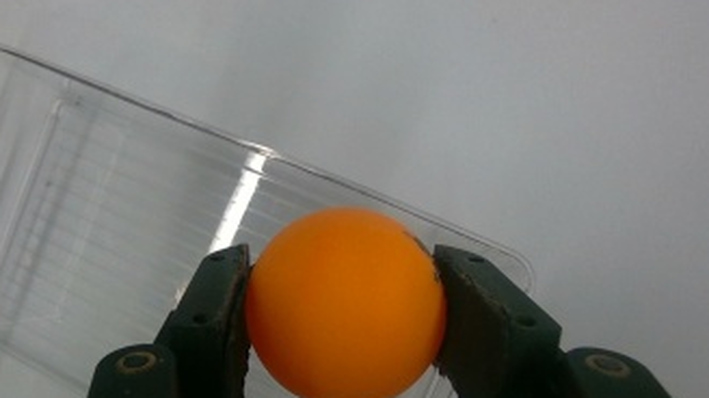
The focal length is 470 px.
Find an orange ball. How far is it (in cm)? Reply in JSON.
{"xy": [346, 303], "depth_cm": 7.5}
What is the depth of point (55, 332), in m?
0.273
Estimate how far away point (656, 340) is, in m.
0.211
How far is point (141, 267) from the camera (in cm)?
26.0
